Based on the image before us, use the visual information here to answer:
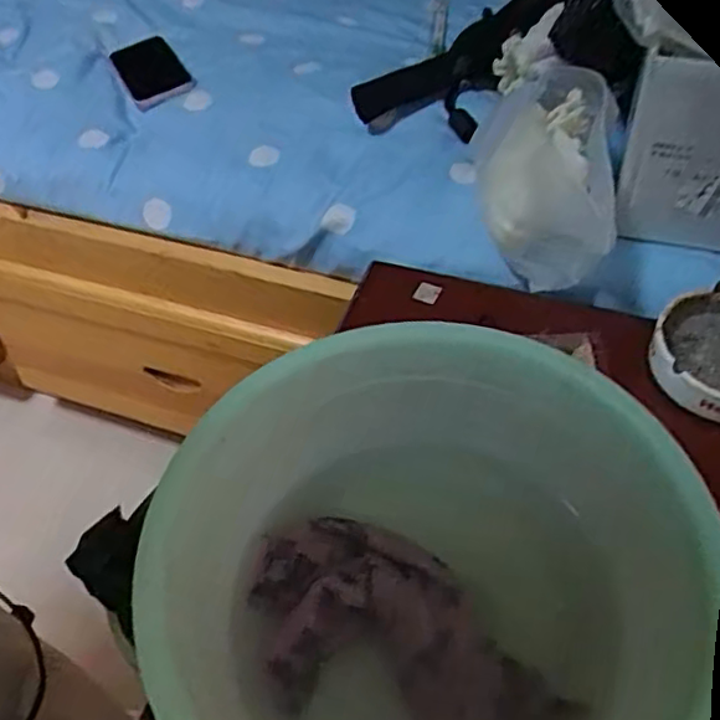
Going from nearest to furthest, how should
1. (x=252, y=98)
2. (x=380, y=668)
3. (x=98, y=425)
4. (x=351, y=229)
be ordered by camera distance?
(x=380, y=668) < (x=351, y=229) < (x=252, y=98) < (x=98, y=425)

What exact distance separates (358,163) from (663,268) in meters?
0.299

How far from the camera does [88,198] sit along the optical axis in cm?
76.8

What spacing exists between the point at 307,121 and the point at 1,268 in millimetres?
408

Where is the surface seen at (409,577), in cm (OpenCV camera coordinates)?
(2.7, 11.8, 39.4)

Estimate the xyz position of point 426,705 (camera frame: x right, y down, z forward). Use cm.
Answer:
(3.3, 17.1, 35.9)

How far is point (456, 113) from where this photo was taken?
2.314 ft

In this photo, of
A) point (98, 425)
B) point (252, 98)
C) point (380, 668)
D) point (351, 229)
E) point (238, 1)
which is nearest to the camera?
point (380, 668)

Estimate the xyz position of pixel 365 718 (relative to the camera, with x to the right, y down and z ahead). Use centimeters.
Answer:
(0.3, 17.7, 35.9)

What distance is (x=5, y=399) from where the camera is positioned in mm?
1066

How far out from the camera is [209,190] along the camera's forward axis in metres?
0.729

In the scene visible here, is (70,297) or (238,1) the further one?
(238,1)

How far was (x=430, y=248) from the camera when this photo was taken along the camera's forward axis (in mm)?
626

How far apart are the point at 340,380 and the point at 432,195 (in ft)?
1.013

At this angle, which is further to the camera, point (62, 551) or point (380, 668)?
point (62, 551)

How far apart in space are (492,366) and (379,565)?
12.4 centimetres

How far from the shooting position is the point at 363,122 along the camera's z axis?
0.721 meters

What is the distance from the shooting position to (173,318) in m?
0.806

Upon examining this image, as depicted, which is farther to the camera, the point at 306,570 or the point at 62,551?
the point at 62,551

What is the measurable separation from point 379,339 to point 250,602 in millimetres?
158

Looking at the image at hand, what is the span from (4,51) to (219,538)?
29.40 inches

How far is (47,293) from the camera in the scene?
2.792 ft

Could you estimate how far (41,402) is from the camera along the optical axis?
106.0 cm
